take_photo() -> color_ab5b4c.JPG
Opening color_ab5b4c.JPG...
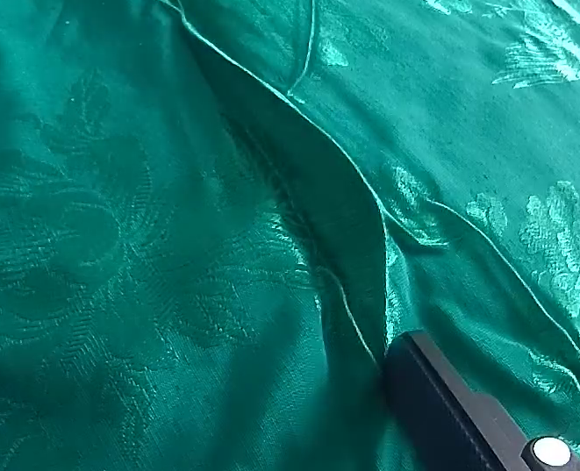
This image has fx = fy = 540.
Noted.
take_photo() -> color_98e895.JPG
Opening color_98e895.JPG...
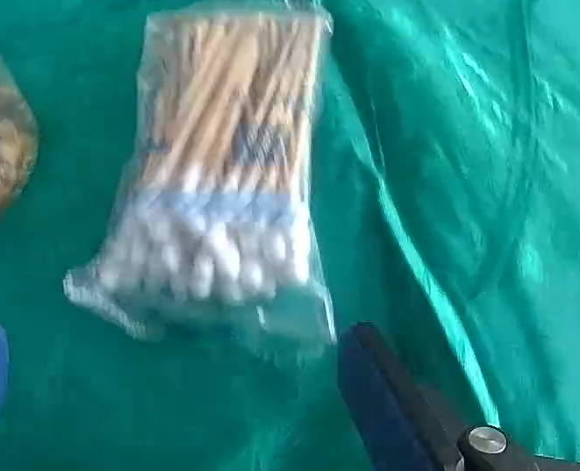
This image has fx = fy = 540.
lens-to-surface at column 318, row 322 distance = 14.7 centimetres
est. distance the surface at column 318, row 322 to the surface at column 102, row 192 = 9.0 centimetres
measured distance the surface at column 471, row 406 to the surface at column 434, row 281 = 3.9 centimetres
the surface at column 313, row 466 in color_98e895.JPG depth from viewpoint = 13.2 centimetres
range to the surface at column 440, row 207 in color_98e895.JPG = 17.0 centimetres
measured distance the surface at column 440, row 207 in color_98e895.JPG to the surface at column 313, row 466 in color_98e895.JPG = 8.7 centimetres
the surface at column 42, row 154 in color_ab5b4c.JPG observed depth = 13.8 centimetres
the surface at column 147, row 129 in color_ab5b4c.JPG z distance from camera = 14.8 centimetres
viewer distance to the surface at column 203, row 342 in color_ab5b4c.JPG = 11.8 centimetres
